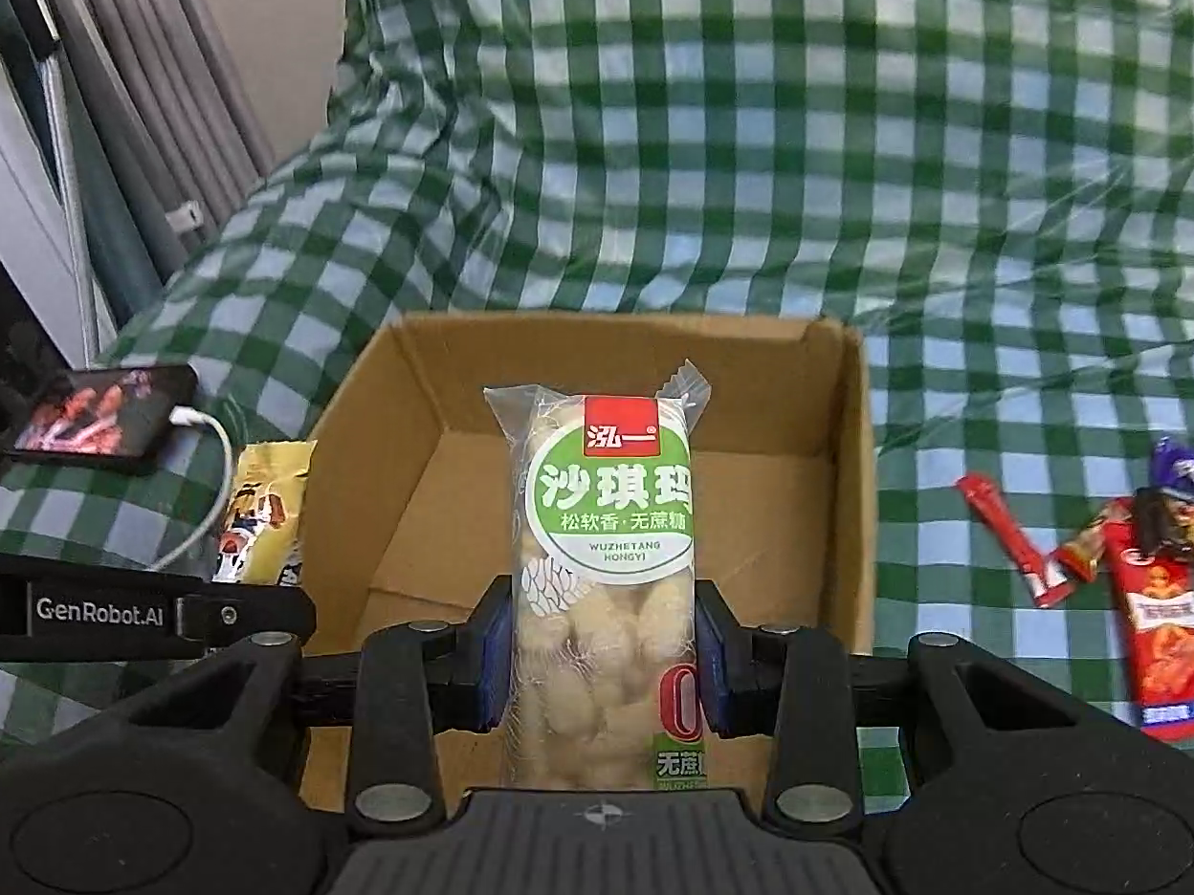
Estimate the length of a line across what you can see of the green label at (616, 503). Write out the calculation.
Real size ≈ 3.0 cm
Endpoints: (526, 506), (691, 501)
Apparent size = √((691 − 526)² + (506 − 501)²) = 165 px
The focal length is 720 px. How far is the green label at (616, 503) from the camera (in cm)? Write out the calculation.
Depth = focal length × real size ÷ apparent size = 720 × 3.0 ÷ 165 = 13.1 cm
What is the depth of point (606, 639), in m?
0.118
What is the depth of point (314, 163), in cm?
55.4
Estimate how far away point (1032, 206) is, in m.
0.493
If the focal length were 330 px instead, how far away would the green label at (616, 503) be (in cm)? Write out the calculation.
Depth = focal length × real size ÷ apparent size = 330 × 3.0 ÷ 165 = 6.0 cm
